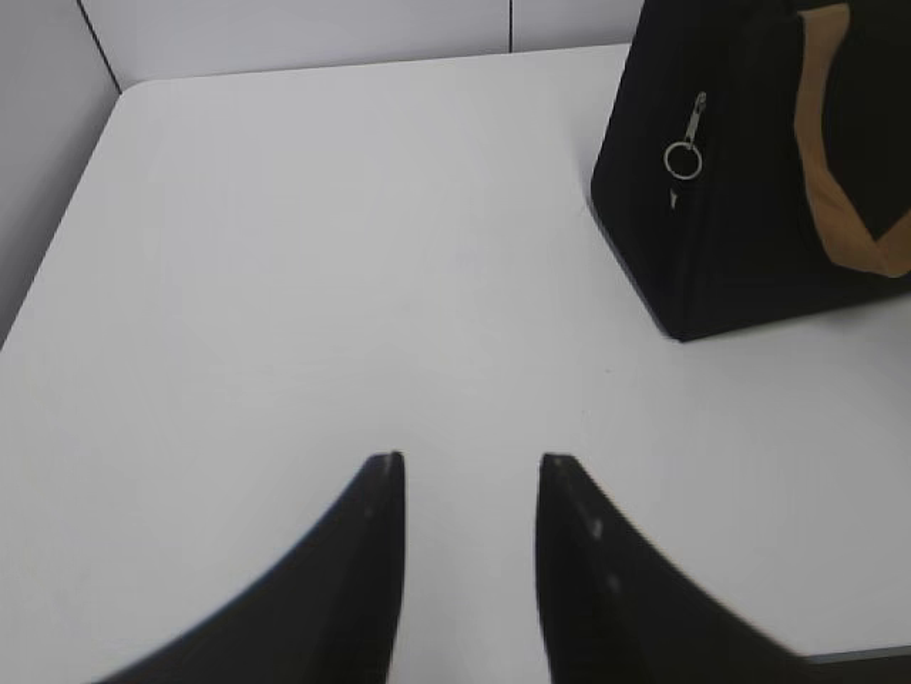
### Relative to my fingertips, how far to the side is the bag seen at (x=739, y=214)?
5.6 inches to the right.

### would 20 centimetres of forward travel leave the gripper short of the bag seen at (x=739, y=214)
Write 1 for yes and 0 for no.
1

